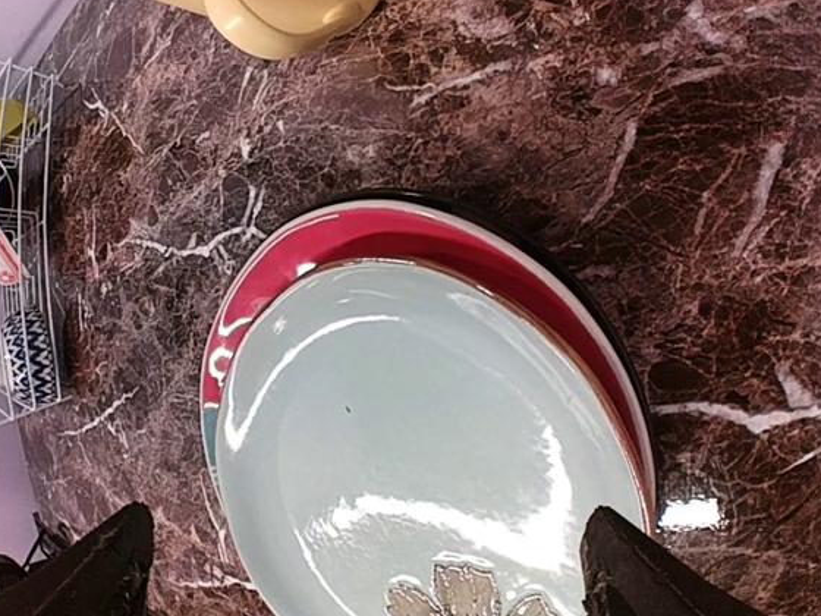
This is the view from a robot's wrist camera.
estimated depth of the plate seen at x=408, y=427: 17.9 cm
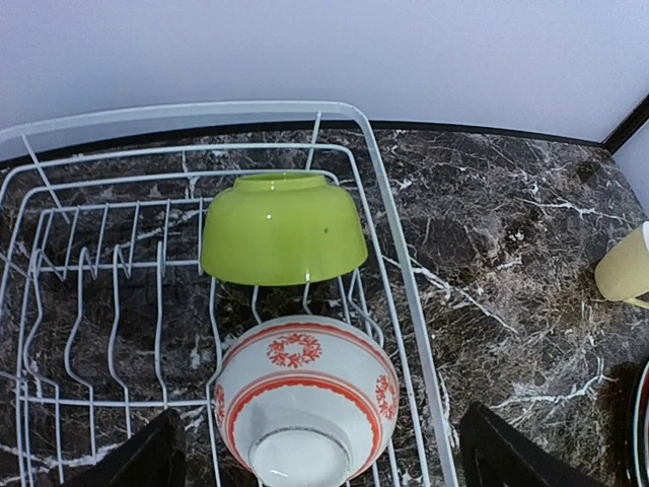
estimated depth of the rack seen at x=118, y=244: 28.5 cm
